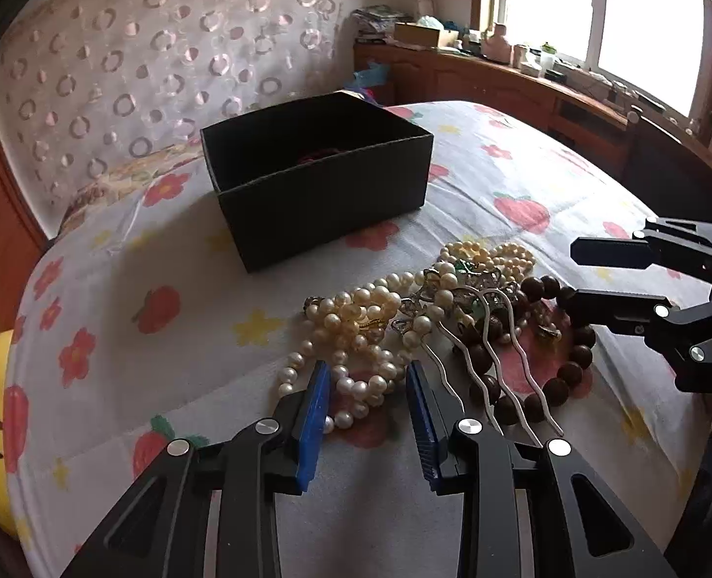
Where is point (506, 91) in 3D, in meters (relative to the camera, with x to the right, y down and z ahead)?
(0.675, -0.910, 1.031)

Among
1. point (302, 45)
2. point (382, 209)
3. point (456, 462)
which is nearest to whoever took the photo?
point (456, 462)

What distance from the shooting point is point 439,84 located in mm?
1331

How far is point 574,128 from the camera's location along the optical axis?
86.0 cm

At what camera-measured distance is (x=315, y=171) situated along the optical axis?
5.57 inches

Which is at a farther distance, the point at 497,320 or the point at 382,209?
the point at 382,209

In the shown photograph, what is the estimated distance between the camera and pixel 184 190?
0.798ft

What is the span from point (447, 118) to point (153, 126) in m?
1.87

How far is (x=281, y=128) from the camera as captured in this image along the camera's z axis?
0.22 metres

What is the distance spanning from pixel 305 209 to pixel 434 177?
0.420 ft

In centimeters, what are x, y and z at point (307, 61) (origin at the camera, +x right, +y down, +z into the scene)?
(-34.1, -151.5, 157.4)

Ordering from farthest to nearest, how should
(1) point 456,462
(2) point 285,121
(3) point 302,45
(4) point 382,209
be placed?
(3) point 302,45 → (2) point 285,121 → (4) point 382,209 → (1) point 456,462

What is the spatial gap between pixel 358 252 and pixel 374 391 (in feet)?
0.29

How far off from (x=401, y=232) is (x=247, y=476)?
0.16 m

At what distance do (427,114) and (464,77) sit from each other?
1270 millimetres

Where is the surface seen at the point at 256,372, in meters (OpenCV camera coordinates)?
(-0.046, 0.038, 0.130)

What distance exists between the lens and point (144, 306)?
0.16 metres

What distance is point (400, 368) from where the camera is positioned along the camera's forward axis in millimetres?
124

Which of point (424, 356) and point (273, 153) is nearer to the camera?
point (424, 356)

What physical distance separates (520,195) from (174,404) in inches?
10.98

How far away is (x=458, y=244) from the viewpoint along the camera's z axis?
17.3 centimetres

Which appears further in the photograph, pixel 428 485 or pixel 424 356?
pixel 424 356

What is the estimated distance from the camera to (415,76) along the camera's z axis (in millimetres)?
1420
